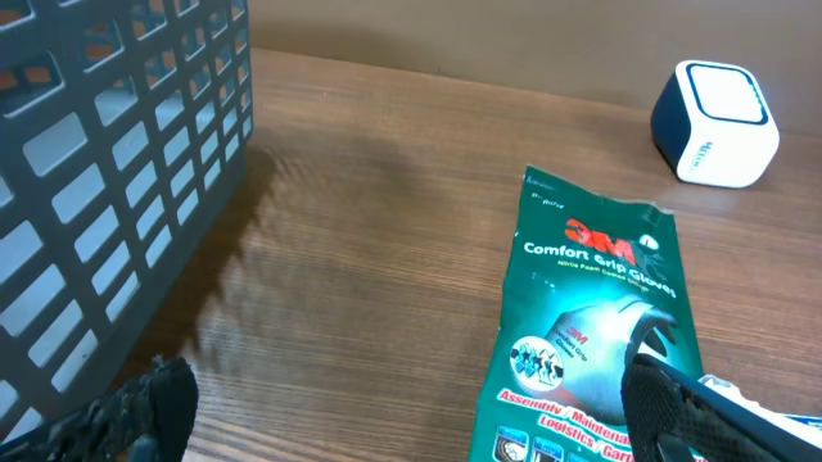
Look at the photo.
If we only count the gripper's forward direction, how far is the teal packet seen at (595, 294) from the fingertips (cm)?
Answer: Around 16.2 cm forward.
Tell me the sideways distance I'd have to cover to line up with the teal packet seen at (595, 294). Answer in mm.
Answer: Probably 123 mm to the right.
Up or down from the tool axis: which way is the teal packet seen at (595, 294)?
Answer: The gripper should go down.
